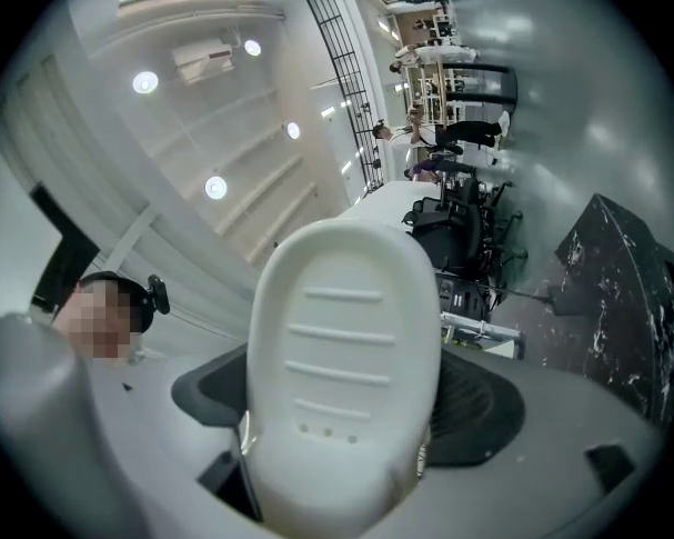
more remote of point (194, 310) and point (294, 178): point (294, 178)
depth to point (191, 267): 4.5 ft
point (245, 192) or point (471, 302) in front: point (471, 302)
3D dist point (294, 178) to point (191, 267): 18.7 ft
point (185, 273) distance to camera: 4.4 ft
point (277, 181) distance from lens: 17.5 ft
